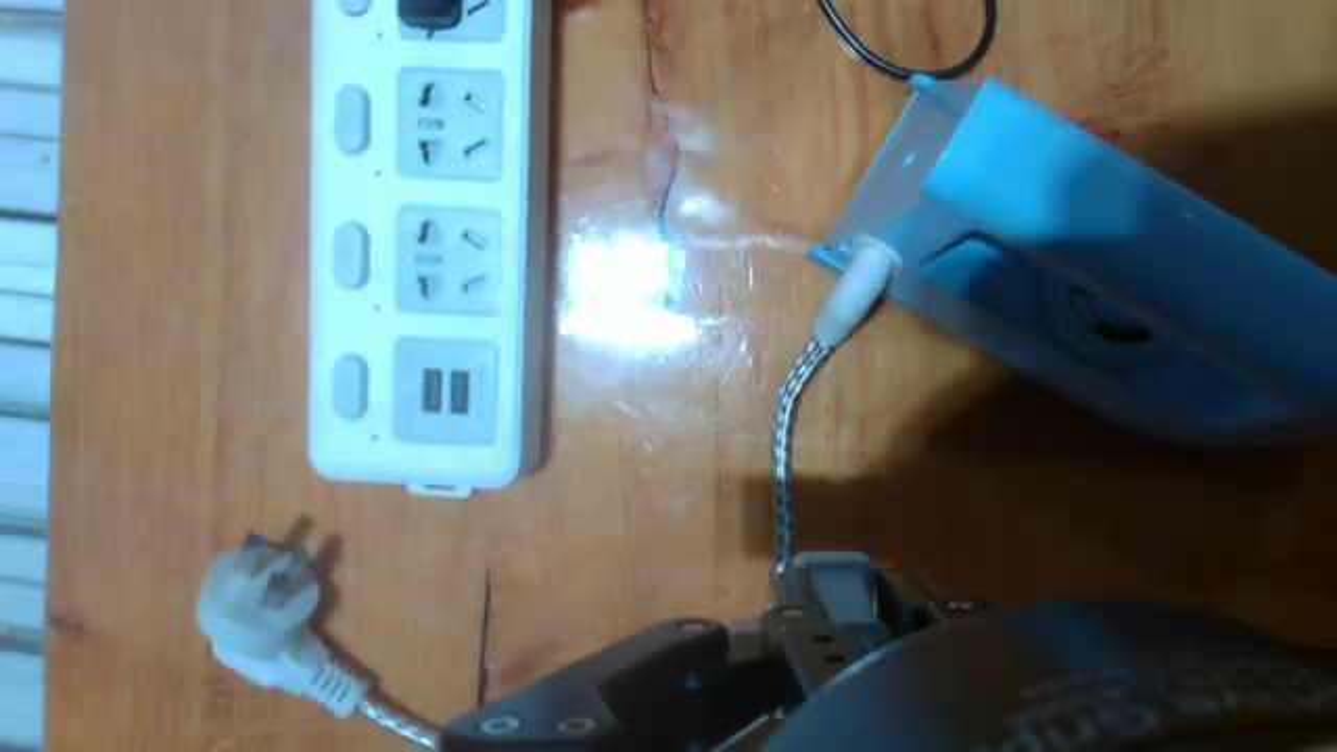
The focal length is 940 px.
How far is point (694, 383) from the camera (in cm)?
32.7
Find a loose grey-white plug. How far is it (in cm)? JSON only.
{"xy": [262, 596], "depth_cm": 31.7}
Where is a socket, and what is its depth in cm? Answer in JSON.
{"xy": [429, 251], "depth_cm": 29.8}
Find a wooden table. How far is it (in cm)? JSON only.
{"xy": [627, 523], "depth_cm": 33.4}
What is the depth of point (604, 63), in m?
0.319
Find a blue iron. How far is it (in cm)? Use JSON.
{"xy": [1108, 272], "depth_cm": 22.8}
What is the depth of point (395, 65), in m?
0.292
